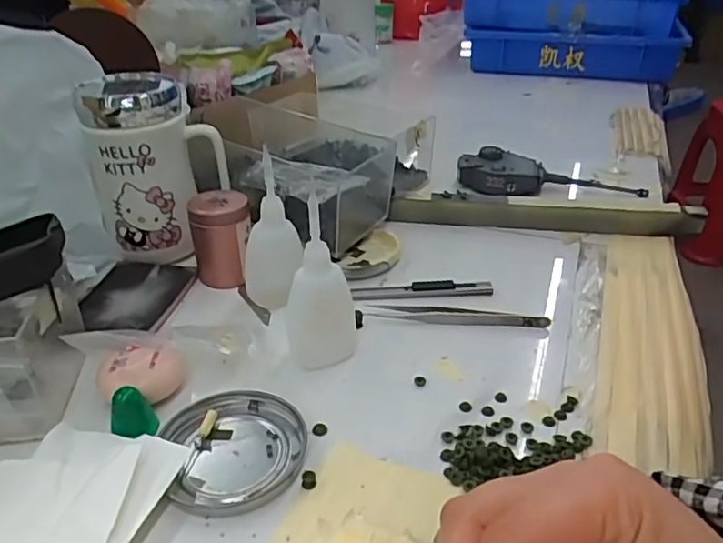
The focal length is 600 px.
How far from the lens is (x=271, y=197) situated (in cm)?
41.3

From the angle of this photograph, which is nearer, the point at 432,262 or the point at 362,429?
the point at 362,429

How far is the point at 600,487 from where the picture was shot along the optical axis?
172 millimetres

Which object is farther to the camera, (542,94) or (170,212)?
(542,94)

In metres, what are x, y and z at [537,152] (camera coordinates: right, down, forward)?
(0.336, -0.228, 1.139)

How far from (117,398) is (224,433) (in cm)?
6.0

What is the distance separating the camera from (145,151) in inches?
17.42

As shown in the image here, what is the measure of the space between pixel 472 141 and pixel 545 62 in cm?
18.0

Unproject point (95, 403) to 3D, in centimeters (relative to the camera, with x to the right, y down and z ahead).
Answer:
(-15.2, 7.5, 34.4)

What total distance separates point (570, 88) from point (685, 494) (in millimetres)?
935

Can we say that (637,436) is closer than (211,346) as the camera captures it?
Yes

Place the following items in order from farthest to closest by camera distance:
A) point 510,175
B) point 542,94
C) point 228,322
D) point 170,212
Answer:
1. point 542,94
2. point 510,175
3. point 170,212
4. point 228,322

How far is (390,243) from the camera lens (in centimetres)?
51.5

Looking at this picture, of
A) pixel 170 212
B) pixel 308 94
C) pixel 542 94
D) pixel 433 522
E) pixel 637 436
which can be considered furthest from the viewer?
pixel 542 94

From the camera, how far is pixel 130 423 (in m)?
0.331

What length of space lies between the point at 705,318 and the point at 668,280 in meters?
1.516

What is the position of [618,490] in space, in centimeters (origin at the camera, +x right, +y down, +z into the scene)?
(7.5, 6.4, 17.2)

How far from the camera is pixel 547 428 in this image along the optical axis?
334 millimetres

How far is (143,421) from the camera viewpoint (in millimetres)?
333

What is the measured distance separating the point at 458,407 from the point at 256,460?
0.120m

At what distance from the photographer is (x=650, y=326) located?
0.410m

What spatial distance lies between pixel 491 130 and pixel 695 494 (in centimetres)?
94.8

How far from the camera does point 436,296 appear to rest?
0.441 m
